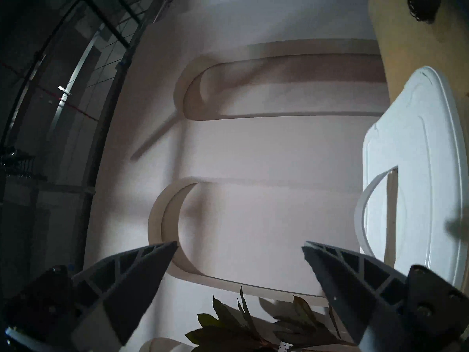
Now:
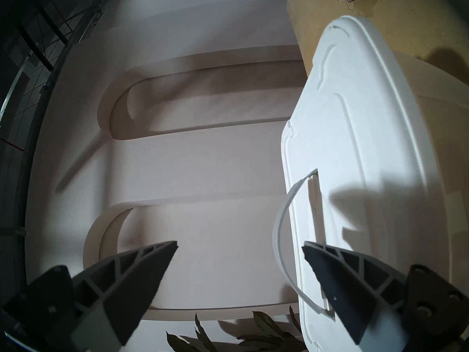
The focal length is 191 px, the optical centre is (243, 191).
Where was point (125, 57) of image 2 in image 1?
[200, 41]
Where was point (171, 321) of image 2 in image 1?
[218, 288]
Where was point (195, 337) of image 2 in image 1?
[236, 308]
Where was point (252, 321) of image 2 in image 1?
[291, 305]
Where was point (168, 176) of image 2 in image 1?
[233, 158]
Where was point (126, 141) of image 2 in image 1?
[198, 122]
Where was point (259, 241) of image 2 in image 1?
[310, 232]
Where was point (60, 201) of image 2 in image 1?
[134, 168]
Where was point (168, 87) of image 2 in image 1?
[240, 73]
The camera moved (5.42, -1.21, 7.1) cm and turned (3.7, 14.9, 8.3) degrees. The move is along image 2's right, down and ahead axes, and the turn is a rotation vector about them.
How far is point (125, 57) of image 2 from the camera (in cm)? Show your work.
In image 1: (200, 41)
Lens distortion: too large to triangulate
Depth by eye ≈ 163.0 cm
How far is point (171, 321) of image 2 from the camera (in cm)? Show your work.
In image 1: (218, 288)
Lens distortion: too large to triangulate
Depth by eye ≈ 110.8 cm
